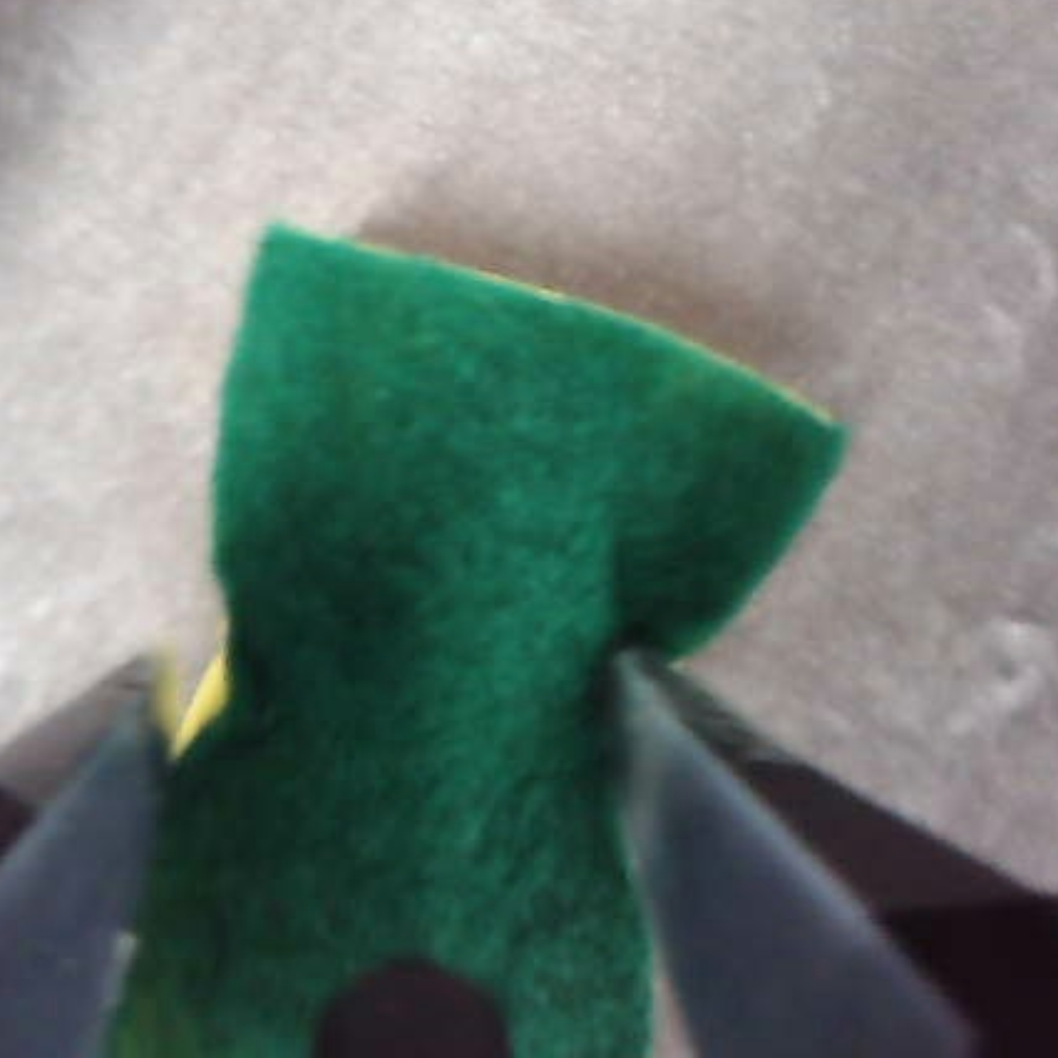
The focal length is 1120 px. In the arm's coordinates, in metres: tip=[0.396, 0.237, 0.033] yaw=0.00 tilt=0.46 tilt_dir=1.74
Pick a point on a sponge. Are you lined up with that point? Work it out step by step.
Sponge: at (450, 689)
Spot straight below the gripper: (393, 674)
Gap right in the picture ≈ 0.007 m
Gap up in the picture ≈ 0.000 m
Picture right, in the arm's axes = (cos(yaw), sin(yaw)) = (cos(0.00), sin(0.00)) = (1.000, 0.000)
Picture up, in the arm's axes = (-sin(yaw), cos(yaw)) = (0.000, 1.000)
Move = gap right × picture right + gap up × picture up = 0.007 × (1.000, 0.000) + 0.000 × (0.000, 1.000) = (0.007, 0.000) m
Goal = tip + move = (0.396, 0.237) + (0.007, 0.000) = (0.403, 0.237) m
Distance to move = √(0.007² + 0.000²) = 0.007 m
Lined up (within 0.02 m)? 0.007 < 0.02, so yes
